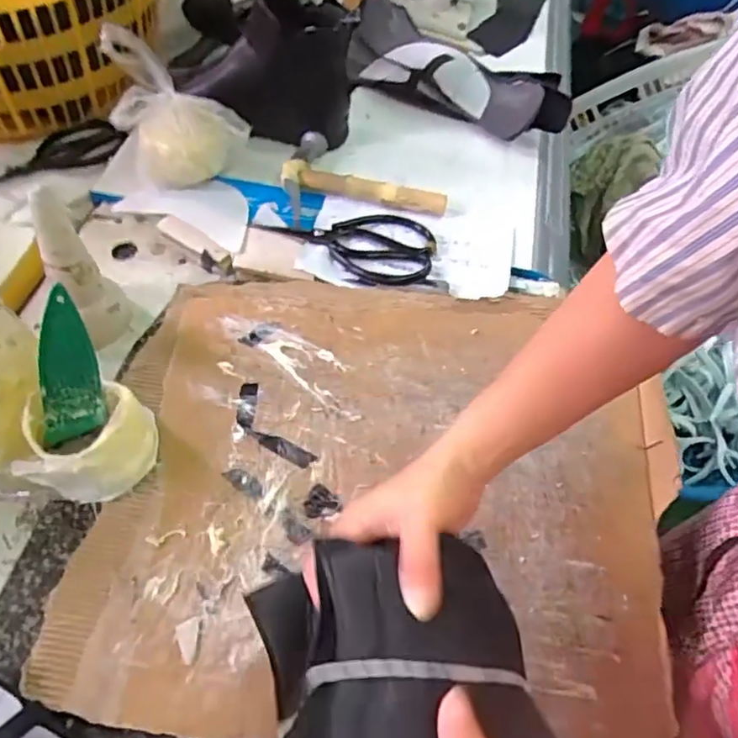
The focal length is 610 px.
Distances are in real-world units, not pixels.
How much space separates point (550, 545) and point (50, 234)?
45.0cm

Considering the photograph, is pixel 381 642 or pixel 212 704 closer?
pixel 381 642

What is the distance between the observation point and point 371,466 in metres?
0.468

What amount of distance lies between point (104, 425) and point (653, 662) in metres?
0.411

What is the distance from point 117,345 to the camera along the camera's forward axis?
54.9 centimetres

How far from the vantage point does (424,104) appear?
0.775 m

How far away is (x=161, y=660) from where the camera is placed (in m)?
0.379

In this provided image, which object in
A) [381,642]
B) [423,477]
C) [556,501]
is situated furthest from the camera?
[556,501]

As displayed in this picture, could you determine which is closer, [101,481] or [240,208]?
[101,481]

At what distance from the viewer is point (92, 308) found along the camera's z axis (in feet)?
1.723

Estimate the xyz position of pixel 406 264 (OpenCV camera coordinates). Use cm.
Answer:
(3.8, -10.7, 61.8)

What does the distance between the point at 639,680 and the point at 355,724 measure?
22.3cm

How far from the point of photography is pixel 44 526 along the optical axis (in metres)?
0.431

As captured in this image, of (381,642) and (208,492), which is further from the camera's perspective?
(208,492)

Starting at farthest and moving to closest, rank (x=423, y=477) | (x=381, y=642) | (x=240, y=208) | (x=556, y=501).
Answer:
(x=240, y=208), (x=556, y=501), (x=423, y=477), (x=381, y=642)

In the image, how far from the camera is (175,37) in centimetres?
83.0

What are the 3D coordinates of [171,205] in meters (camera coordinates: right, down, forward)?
(-0.207, -0.171, 0.635)

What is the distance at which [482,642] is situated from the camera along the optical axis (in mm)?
311

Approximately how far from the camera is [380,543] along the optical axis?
0.344 meters

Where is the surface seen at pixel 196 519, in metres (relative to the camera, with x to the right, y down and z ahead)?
(-0.124, 0.108, 0.434)

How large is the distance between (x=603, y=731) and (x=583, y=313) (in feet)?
0.853

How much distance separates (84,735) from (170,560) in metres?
0.109

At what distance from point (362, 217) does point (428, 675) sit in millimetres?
476
